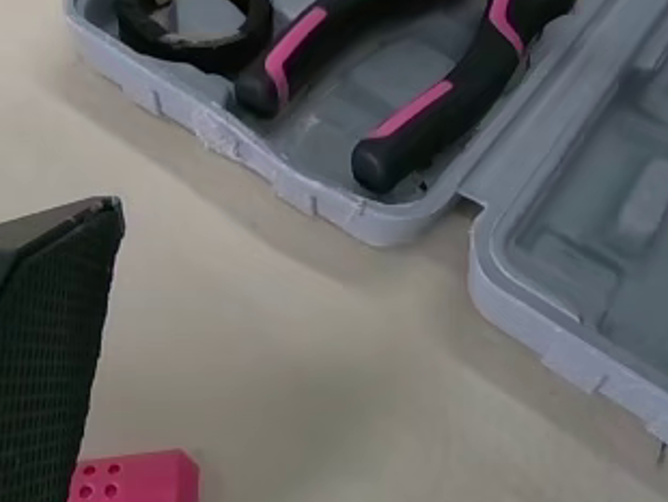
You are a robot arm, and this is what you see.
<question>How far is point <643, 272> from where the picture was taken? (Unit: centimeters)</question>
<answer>20.1</answer>
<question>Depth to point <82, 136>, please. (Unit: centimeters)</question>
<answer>23.0</answer>
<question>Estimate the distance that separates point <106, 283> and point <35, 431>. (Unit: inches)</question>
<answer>0.9</answer>
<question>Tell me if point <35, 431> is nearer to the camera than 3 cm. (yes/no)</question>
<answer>no</answer>
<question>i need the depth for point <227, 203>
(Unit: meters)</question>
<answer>0.219</answer>
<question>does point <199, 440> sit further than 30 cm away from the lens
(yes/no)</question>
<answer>no</answer>
